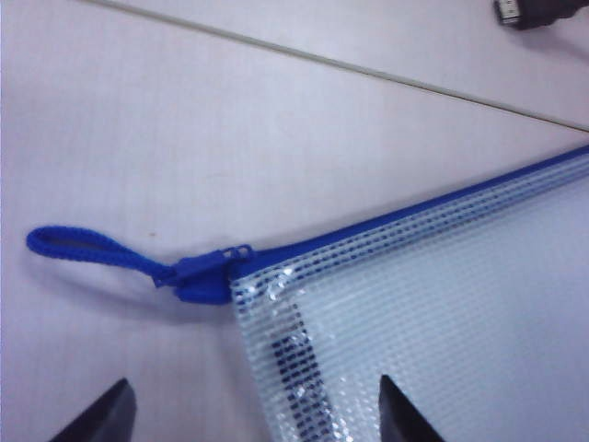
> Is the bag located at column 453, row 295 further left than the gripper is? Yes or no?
no
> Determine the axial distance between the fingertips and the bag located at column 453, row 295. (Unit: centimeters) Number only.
6.3
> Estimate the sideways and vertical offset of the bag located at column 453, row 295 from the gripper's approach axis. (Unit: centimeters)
right by 6.7, then down by 2.9
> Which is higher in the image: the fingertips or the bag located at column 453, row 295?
the bag located at column 453, row 295
